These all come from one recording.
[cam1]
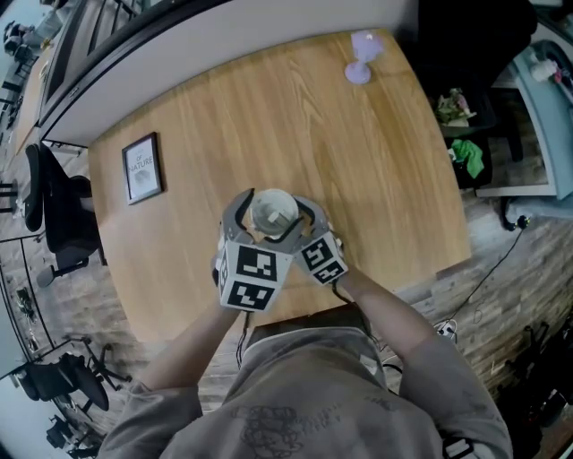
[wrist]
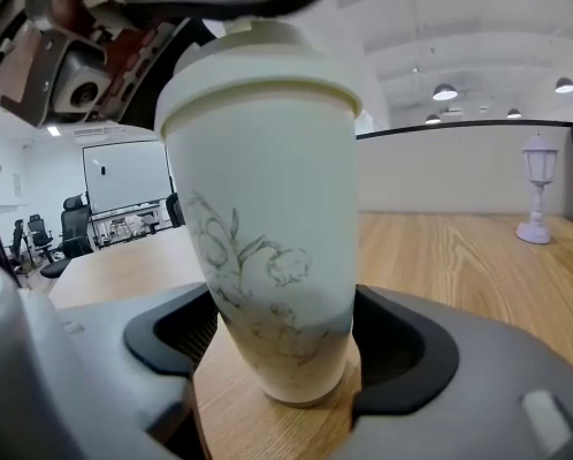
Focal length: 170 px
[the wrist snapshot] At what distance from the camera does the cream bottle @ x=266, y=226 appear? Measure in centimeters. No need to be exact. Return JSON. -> {"result_cm": 6}
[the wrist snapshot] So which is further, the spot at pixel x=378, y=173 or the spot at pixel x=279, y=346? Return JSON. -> {"result": "spot at pixel x=378, y=173"}
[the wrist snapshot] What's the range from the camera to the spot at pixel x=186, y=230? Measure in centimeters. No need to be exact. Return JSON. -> {"result_cm": 60}
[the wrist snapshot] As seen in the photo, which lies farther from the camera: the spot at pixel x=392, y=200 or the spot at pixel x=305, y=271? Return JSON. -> {"result": "spot at pixel x=392, y=200"}
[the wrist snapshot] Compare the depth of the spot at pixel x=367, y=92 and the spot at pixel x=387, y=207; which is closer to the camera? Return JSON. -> {"result": "spot at pixel x=387, y=207"}
